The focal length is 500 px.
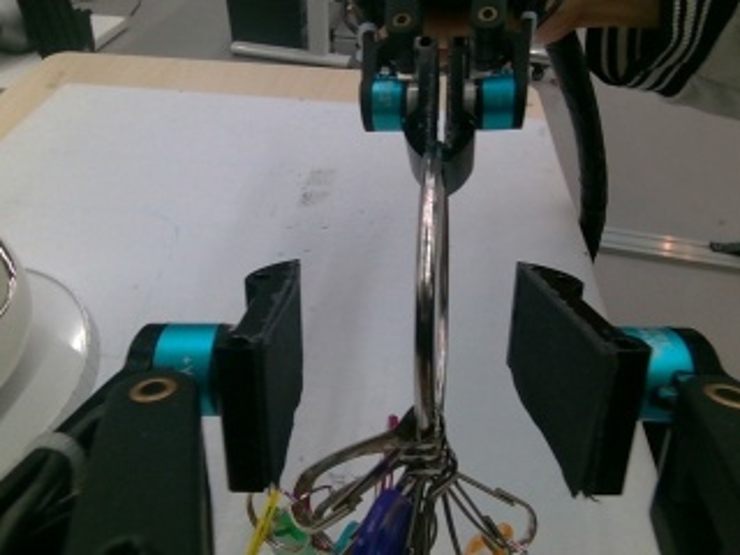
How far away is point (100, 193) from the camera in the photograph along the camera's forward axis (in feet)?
1.314

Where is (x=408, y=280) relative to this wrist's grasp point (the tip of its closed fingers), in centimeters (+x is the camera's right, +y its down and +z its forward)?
(1.9, -0.4, 24.3)

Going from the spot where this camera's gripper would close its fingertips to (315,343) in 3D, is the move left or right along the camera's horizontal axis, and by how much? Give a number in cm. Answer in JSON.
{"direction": "left", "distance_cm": 4.1}

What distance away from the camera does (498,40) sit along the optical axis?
0.174 m

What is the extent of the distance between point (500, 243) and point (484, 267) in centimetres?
3.2

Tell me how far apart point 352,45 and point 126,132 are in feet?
6.118

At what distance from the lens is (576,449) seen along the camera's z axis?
80 millimetres

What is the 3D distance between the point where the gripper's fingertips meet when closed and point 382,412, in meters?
0.181

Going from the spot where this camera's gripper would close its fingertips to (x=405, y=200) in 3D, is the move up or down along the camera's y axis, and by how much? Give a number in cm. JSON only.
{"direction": "up", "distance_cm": 7.2}

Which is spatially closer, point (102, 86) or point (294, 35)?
point (102, 86)

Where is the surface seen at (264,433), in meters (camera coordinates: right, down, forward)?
(-0.016, 0.024, 0.077)

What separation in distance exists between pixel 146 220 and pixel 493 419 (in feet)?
0.946

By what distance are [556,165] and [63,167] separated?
17.52 inches

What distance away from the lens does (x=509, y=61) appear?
0.175m

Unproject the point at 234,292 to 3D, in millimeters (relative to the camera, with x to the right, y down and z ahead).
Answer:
(-92, 10, 337)

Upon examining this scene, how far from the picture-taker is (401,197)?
42.8 cm

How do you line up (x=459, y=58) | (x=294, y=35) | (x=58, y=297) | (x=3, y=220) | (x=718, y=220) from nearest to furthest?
(x=459, y=58) < (x=58, y=297) < (x=3, y=220) < (x=718, y=220) < (x=294, y=35)

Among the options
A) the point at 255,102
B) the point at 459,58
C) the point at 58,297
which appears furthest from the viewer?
the point at 255,102

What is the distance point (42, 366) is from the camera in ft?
0.886

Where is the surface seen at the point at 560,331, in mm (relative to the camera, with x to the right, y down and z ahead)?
(33, 9, 87)

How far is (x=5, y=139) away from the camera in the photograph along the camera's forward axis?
448 mm

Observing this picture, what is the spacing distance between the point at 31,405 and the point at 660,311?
4.970 feet

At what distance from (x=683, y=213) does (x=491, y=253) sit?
5.314ft

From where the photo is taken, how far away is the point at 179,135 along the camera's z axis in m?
0.467

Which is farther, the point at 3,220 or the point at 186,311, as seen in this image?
the point at 3,220

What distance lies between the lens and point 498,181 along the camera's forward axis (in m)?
0.454

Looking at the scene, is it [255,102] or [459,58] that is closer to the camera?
[459,58]
